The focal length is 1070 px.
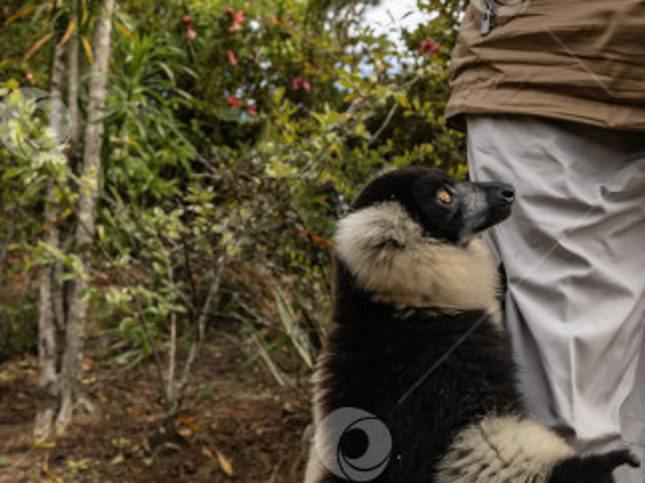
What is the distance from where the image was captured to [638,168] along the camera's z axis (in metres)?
1.92

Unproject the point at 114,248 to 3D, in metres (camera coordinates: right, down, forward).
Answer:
(-0.78, 0.03, 4.26)

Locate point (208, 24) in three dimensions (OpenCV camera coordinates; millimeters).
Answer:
(-542, -1059, 5487)

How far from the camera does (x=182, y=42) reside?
18.4 feet

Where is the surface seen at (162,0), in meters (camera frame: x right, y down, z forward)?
(-0.78, -1.19, 5.61)

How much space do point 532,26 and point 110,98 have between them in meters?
2.77

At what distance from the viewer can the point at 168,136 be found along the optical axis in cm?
527

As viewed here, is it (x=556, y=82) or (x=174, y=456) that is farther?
(x=174, y=456)

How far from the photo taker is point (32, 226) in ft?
14.9

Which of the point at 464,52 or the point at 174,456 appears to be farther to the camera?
the point at 174,456

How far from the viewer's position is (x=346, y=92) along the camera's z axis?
13.1 ft

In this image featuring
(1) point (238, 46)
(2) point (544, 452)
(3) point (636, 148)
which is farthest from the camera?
(1) point (238, 46)

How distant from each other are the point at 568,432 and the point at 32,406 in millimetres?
3277

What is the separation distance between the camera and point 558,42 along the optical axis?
1.92 m

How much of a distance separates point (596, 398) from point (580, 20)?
69 cm

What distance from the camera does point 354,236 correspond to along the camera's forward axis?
198cm

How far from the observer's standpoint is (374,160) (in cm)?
403

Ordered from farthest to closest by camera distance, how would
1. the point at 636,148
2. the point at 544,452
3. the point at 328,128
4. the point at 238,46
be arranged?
the point at 238,46
the point at 328,128
the point at 636,148
the point at 544,452

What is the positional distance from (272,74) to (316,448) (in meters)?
3.59

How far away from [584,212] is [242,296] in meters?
2.41

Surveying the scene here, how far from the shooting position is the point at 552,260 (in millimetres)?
1909

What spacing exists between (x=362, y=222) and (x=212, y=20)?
3.69 meters

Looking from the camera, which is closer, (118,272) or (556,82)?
(556,82)
